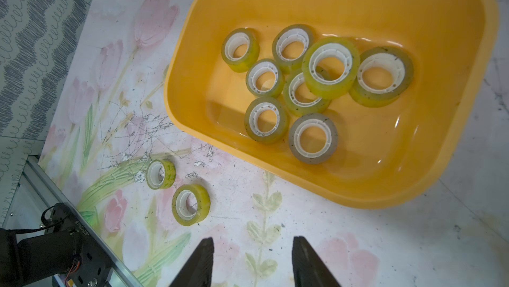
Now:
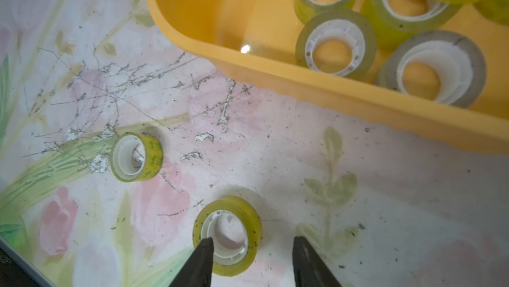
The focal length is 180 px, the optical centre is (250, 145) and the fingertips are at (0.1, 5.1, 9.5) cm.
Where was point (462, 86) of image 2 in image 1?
[328, 145]
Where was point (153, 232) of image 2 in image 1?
[168, 222]
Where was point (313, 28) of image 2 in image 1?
[255, 105]
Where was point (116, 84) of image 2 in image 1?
[151, 127]
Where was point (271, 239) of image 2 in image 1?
[233, 230]
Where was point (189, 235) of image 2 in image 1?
[187, 224]
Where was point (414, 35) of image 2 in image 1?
[303, 114]
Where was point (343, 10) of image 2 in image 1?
[270, 97]
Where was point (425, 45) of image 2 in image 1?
[310, 120]
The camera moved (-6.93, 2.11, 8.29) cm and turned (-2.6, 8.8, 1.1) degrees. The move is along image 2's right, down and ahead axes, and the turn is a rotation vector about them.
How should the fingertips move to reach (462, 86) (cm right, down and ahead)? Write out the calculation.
Match in image 1: (328, 145)
Lens distortion: small
Corrected for the turn = (328, 145) rotated by (2.6, -8.8, -1.1) degrees = (297, 136)
Shift in x = 297 - 462 = -165 px
Pixels from centre = 297 - 250 = 47 px
Depth = (focal length * move right - pixels from centre * move ahead) / shift = (180 * (-6.93) - 47 * 8.29) / (-165) = (-1247.4 - 389.63) / (-165) = -1637.03 / (-165) = 9.9 cm
Right of the camera ≈ 11.8 cm
Down from the camera ≈ -3.1 cm
Offset = (right, down, depth) - fingertips = (11.8, -3.1, 9.9) - (0.1, 5.1, 9.5) = (11.7, -8.2, 0.4) cm
Between the fingers? no
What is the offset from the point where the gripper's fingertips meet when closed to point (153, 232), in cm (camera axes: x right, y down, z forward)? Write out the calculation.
Match in image 1: (168, 222)
Lens distortion: small
Corrected for the turn = (168, 222) rotated by (2.6, -8.8, -1.1) degrees = (135, 221)
Shift in x = 135 - 153 = -18 px
Pixels from centre = 135 - 250 = -115 px
Depth = (focal length * move right - pixels from centre * move ahead) / shift = (180 * (-6.93) - (-115) * 8.29) / (-18) = (-1247.4 - (-953.35)) / (-18) = -294.05 / (-18) = 16.3 cm
Right of the camera ≈ -8.8 cm
Down from the camera ≈ 7.4 cm
Offset = (right, down, depth) - fingertips = (-8.8, 7.4, 16.3) - (0.1, 5.1, 9.5) = (-8.9, 2.3, 6.8) cm
Between the fingers? no
